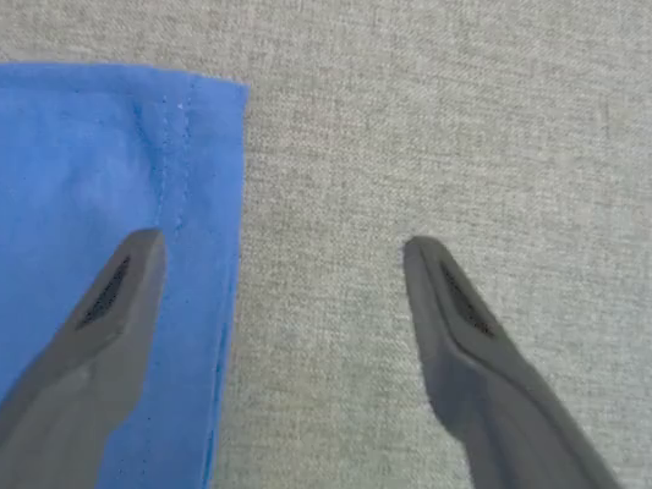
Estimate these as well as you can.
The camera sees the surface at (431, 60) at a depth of 5.7 inches.
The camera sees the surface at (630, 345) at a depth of 5.8 inches.
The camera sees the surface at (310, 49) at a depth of 5.5 inches.
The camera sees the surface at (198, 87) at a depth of 5.2 inches.
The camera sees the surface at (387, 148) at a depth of 5.6 inches.
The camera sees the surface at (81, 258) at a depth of 4.8 inches.
